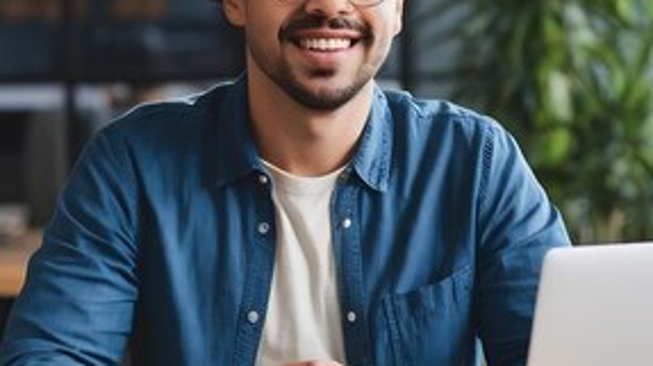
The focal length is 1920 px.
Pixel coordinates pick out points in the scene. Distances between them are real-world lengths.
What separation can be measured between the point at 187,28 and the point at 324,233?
4.95m

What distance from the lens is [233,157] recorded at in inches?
93.2

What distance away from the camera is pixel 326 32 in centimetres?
228

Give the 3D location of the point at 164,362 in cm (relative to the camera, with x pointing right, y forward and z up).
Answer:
(-20, 235, -22)

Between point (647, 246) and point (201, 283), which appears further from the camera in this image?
point (201, 283)

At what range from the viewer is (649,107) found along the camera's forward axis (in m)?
5.58

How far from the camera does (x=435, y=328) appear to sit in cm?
234

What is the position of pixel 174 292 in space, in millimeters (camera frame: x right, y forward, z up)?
(-185, 2325, -133)

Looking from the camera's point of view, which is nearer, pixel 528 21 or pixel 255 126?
pixel 255 126

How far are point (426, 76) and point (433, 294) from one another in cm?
477

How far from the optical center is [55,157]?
19.1ft

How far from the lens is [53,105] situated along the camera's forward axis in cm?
725

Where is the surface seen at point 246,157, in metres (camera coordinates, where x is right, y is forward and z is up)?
(-0.10, 2.36, 0.03)

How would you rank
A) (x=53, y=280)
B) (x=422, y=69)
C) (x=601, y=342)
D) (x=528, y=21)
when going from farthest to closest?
(x=422, y=69) → (x=528, y=21) → (x=53, y=280) → (x=601, y=342)

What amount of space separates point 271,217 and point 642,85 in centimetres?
339

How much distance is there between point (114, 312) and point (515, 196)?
0.52 metres

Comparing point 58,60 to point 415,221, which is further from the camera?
point 58,60

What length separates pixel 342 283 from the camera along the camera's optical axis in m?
2.34

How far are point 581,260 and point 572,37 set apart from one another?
4.15 meters

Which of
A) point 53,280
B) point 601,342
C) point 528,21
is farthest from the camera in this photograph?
point 528,21

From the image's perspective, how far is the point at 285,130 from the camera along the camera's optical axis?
2.39 m

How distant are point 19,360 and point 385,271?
47 centimetres

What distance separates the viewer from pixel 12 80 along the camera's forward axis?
23.9ft
